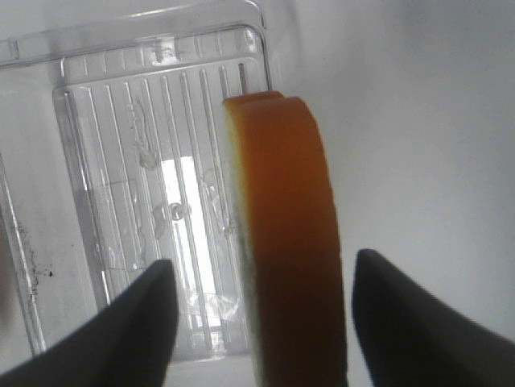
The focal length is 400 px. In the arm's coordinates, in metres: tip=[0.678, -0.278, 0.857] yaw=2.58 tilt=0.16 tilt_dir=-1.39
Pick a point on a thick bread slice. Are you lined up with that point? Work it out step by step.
Thick bread slice: at (290, 243)
Going straight down, the gripper lands at: (274, 186)
Error right in the picture ≈ 0.009 m
Error up in the picture ≈ 0.025 m (measured parallel to the ground, though from here the point appears below the landing spot)
Picture right, in the arm's axes = (cos(yaw), sin(yaw)) = (cos(2.58), sin(2.58)) = (-0.846, 0.533)
Picture up, in the arm's axes = (-sin(yaw), cos(yaw)) = (-0.533, -0.846)
Move = error right × picture right + error up × picture up = 0.009 × (-0.846, 0.533) + 0.025 × (-0.533, -0.846) = (-0.021, -0.016) m
New position = tip + move = (0.678, -0.278) + (-0.021, -0.016) = (0.657, -0.294) m
Length of the move = √((-0.021)² + (-0.016)²) = 0.026 m
Lined up (within 0.02 m)? 0.026 ≥ 0.02, so no
